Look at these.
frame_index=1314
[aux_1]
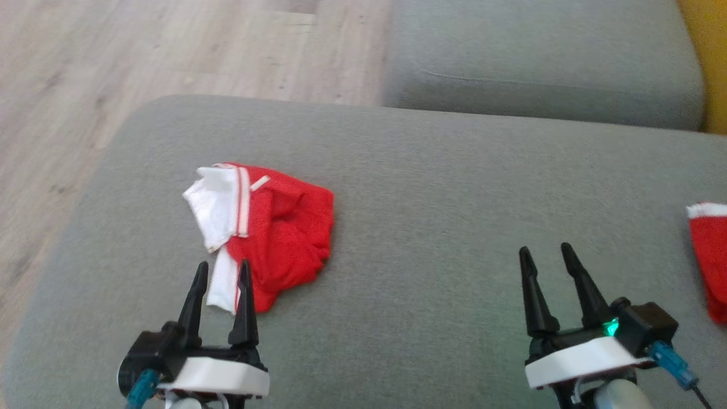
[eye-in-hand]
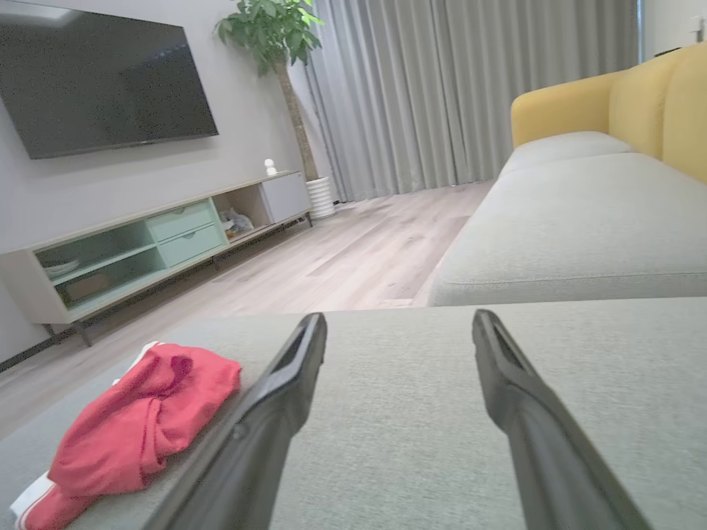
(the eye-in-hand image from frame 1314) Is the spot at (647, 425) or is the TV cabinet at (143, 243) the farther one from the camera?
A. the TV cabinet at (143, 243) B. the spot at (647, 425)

A.

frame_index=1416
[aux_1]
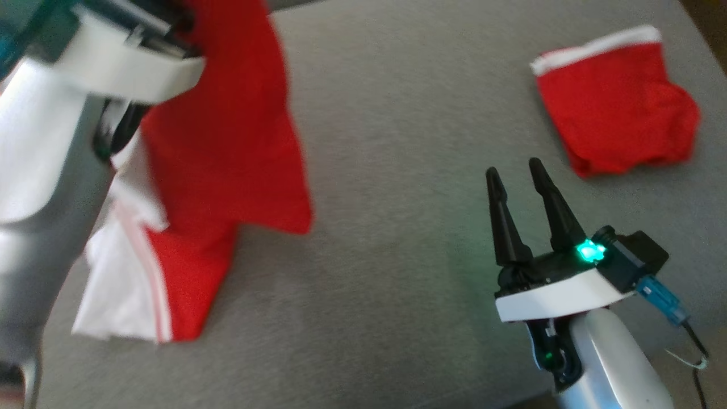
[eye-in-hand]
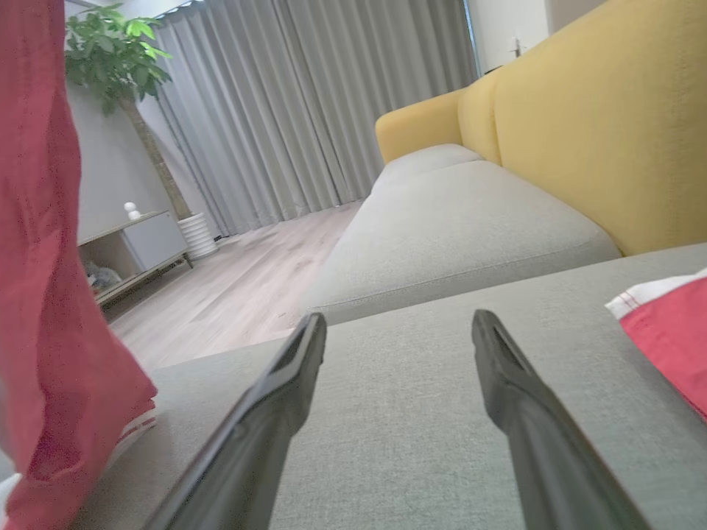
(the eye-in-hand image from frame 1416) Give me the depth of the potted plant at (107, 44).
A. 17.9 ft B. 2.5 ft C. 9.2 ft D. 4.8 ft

C.

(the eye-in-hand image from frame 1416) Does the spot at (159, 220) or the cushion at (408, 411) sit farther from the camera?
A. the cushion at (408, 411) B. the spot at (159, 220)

B.

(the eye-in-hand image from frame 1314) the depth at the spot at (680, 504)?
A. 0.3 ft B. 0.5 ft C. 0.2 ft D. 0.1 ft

B.

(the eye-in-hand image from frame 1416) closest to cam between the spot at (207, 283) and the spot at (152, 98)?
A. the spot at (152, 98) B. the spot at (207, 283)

B.

